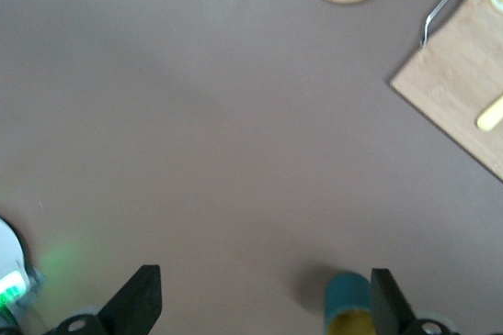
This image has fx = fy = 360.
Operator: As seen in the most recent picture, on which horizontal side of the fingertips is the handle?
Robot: Right
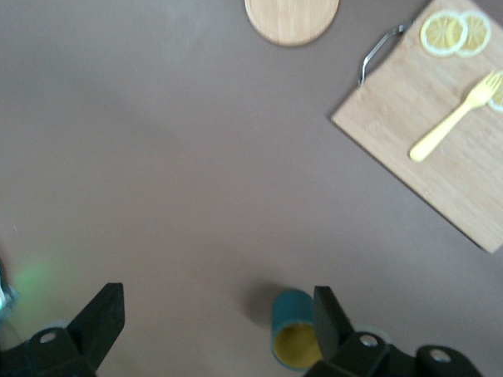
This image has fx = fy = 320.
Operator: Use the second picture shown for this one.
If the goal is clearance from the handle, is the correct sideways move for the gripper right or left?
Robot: Left
